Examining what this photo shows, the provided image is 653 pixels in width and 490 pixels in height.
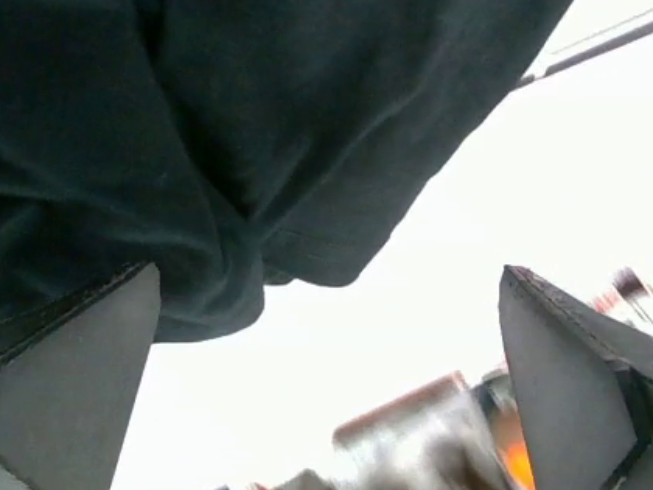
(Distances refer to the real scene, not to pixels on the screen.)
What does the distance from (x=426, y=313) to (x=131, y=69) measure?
12.58 inches

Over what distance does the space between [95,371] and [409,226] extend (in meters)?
0.20

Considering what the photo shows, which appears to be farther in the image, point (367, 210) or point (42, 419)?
point (367, 210)

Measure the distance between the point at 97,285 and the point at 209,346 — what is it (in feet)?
0.62

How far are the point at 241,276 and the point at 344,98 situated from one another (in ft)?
0.23

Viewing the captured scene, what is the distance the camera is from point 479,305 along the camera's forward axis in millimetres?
475

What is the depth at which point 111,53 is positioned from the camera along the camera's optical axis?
14.0cm

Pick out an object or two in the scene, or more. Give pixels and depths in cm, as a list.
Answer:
- black cloth (251, 31): 15.6 cm

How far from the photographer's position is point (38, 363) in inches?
3.80

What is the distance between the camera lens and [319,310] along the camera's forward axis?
1.093 feet

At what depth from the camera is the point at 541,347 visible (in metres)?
0.11

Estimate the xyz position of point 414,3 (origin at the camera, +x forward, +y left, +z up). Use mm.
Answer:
(168, -25, 68)

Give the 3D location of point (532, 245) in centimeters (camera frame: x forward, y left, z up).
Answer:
(41.2, -14.1, 0.0)

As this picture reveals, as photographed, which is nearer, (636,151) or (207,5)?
(207,5)

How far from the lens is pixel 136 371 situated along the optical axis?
0.454ft

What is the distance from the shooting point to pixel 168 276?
18.4 centimetres

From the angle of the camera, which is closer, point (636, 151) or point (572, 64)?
point (572, 64)

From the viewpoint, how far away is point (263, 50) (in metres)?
0.16
